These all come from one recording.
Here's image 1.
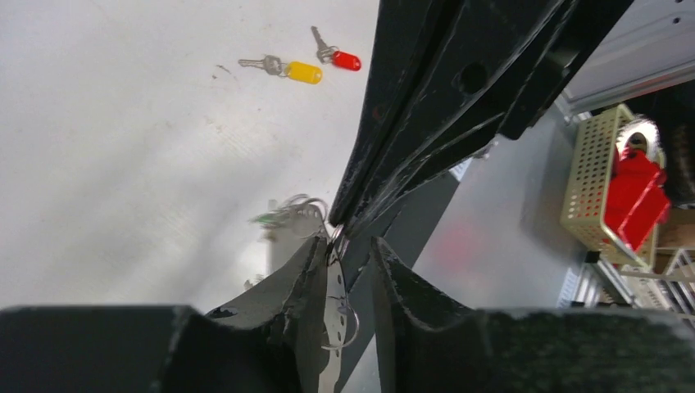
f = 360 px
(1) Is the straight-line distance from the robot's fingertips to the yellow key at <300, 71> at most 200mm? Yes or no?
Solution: No
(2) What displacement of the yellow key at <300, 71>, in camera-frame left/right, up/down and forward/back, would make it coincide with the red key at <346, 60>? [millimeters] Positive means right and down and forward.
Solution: +57, -27, +35
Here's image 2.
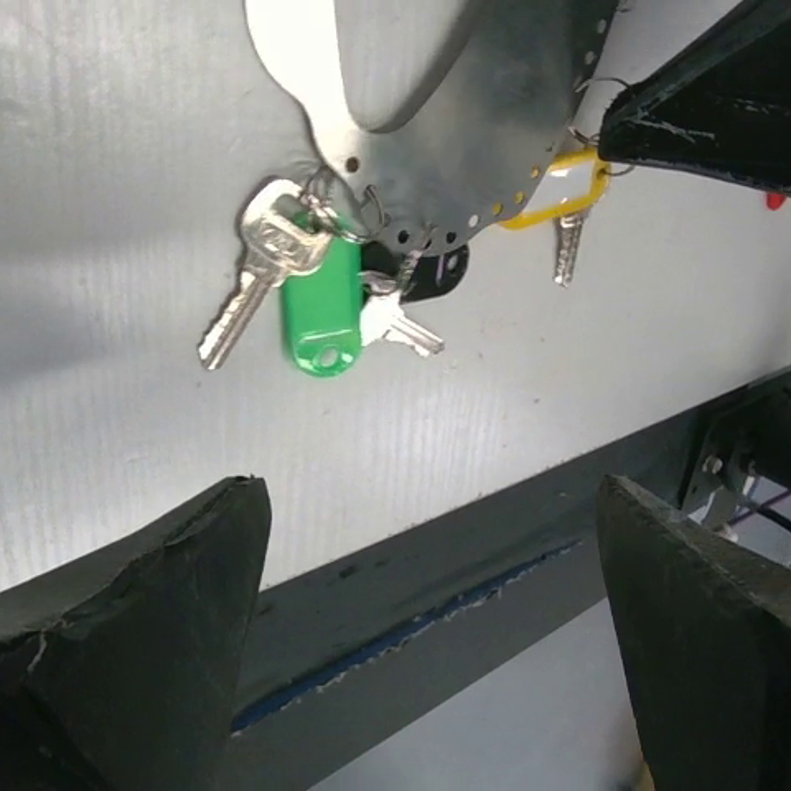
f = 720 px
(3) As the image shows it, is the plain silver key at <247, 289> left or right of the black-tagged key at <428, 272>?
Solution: left
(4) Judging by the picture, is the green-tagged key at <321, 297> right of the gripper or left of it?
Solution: left
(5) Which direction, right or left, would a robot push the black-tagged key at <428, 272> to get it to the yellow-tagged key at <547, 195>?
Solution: right
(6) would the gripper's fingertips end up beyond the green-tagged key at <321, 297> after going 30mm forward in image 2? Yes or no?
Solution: No
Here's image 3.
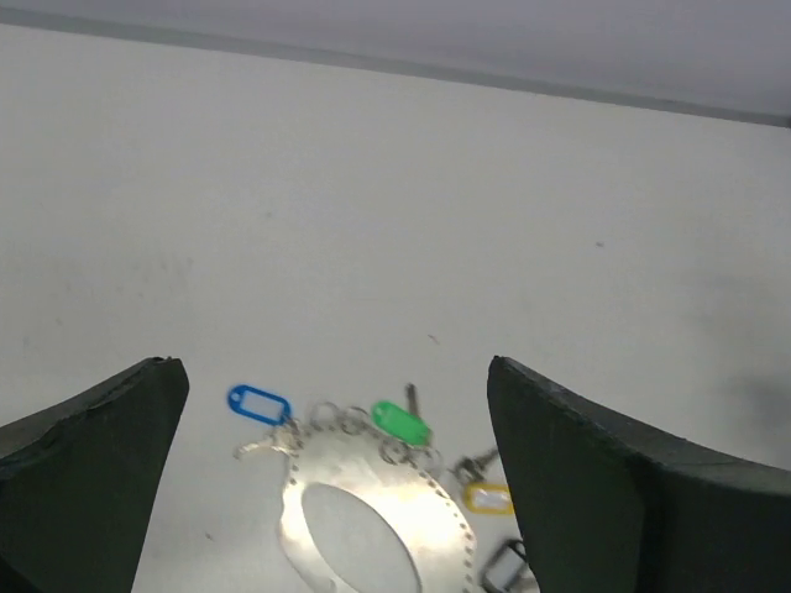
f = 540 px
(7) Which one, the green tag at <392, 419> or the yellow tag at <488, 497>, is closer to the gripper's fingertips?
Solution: green tag
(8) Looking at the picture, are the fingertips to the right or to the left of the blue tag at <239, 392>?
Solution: right
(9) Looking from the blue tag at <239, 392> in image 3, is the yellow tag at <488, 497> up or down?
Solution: down
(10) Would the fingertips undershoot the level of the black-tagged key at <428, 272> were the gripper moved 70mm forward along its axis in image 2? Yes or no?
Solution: Yes
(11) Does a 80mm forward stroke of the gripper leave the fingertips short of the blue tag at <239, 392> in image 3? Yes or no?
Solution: Yes
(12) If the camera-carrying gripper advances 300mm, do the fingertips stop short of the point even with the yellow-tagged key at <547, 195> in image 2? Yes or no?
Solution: No
